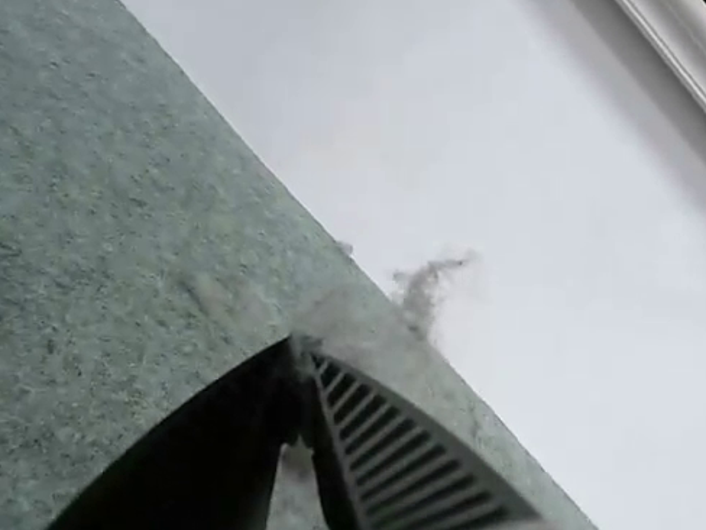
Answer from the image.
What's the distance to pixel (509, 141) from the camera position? 42.2 cm
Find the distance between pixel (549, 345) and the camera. 46.5 cm
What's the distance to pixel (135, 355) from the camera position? 25.3 cm
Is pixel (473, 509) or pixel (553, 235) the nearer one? Pixel (473, 509)
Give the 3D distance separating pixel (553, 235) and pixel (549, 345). 8.1 cm
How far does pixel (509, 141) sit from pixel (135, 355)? 27.6 cm
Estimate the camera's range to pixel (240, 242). 35.6 cm
